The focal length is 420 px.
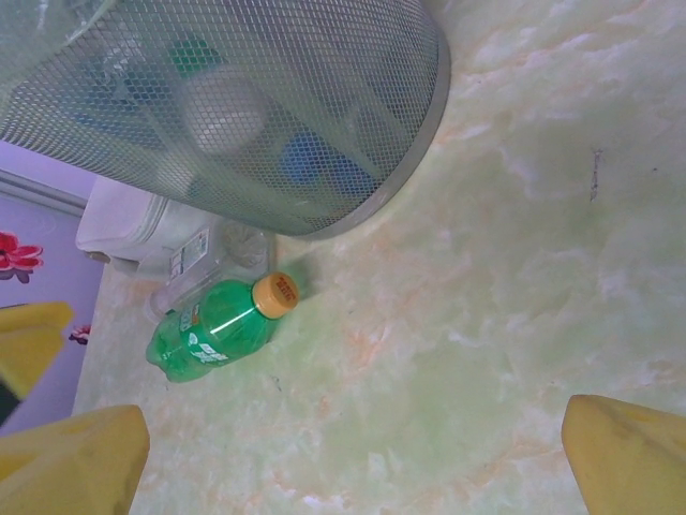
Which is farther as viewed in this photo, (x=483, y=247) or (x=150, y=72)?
(x=483, y=247)

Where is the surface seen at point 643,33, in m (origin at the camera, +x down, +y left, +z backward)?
(-0.113, -0.150, -0.208)

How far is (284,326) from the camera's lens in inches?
13.21

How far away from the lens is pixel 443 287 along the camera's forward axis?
0.804 ft

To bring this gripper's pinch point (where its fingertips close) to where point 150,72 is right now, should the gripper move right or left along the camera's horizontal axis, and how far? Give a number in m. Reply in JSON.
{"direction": "left", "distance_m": 0.088}

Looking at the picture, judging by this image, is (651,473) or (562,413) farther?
(562,413)

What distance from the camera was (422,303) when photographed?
0.825 ft

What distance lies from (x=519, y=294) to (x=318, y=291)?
15.3cm

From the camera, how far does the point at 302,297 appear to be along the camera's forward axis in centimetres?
33.0

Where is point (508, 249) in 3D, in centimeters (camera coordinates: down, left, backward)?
(-0.5, -8.7, -22.4)

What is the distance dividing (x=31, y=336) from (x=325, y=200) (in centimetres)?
18.6

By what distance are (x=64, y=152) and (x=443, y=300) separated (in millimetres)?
220

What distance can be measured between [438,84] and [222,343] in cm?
23.6

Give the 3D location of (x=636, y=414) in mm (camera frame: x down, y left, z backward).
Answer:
(30, -56, -79)

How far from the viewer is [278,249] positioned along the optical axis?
1.225 feet

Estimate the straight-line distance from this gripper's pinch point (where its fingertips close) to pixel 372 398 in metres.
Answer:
0.171

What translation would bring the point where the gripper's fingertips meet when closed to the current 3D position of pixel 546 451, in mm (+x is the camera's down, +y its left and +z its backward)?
(49, -87, -91)

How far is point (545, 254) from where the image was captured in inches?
8.24

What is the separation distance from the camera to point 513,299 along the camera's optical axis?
0.702 feet

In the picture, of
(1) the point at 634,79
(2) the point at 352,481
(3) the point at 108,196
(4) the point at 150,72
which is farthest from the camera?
(3) the point at 108,196

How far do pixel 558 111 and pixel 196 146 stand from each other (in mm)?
197

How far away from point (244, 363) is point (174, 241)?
13.9cm

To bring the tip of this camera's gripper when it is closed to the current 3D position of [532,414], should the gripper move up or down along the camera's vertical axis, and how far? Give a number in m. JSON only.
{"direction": "down", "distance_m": 0.036}

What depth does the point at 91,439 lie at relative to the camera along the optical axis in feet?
0.249

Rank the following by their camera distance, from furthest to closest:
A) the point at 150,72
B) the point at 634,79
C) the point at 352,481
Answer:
the point at 352,481
the point at 634,79
the point at 150,72

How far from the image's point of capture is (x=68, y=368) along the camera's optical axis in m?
0.700

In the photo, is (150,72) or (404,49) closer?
(150,72)
